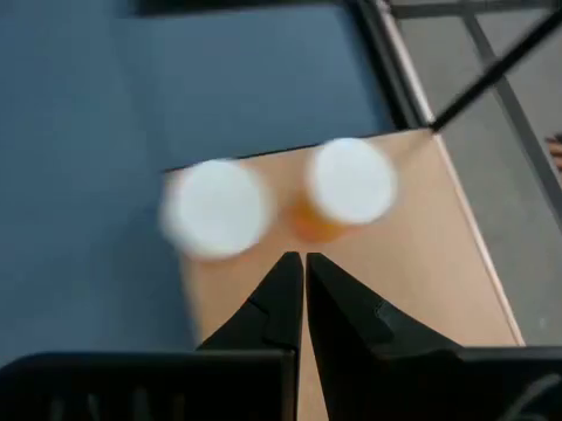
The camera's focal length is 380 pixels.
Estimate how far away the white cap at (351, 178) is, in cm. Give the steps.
Actual size ~ 4.4 cm
Edges: (351, 138), (351, 223)
Size in the image = 223 - 138 = 85 px
Distance from the camera = focal length * actual size / size in the image = 380 * 4.4 / 85 = 19.7 cm
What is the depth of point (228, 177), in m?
0.176
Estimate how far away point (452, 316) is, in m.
0.244
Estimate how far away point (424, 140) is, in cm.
28.2
